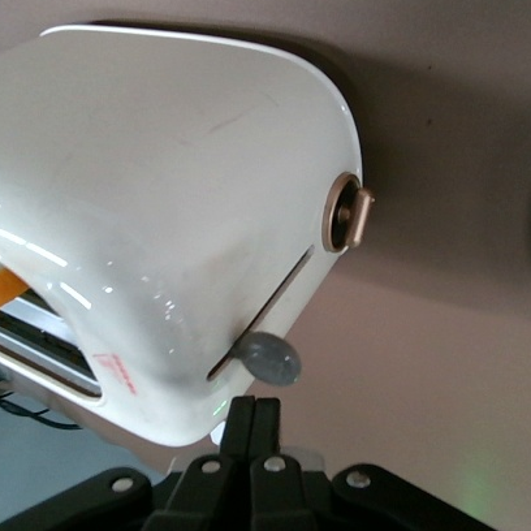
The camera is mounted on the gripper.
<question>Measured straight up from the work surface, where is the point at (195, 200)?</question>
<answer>0.118 metres</answer>
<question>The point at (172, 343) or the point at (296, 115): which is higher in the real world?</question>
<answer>The point at (172, 343)</answer>
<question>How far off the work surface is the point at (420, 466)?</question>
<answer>0.000 metres</answer>
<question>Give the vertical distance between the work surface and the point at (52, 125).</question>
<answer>0.111 metres</answer>
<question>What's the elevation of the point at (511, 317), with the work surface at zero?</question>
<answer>0.000 metres</answer>
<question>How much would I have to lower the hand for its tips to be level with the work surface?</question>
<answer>0.157 metres</answer>
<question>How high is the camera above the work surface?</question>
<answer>0.223 metres</answer>
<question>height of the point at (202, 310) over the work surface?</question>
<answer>0.141 metres</answer>
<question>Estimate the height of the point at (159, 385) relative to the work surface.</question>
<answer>0.160 metres</answer>
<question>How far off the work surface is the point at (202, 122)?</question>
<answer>0.085 metres</answer>
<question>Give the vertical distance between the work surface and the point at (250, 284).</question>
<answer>0.118 metres</answer>
